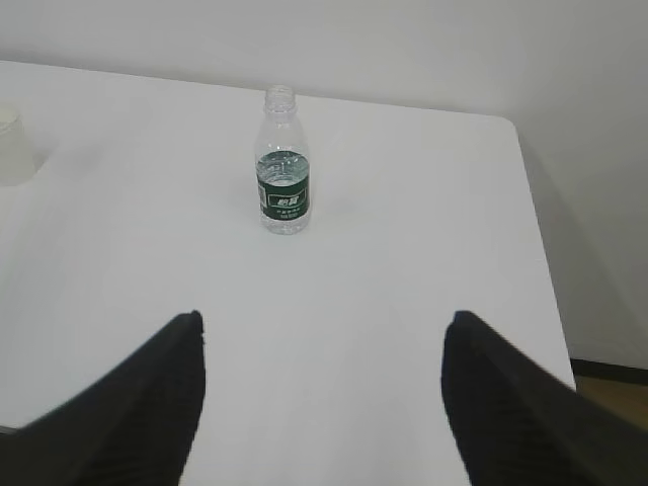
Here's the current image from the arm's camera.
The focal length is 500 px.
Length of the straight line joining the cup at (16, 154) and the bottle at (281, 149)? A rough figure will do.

~331mm.

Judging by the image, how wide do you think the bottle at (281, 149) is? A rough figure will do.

~53mm.

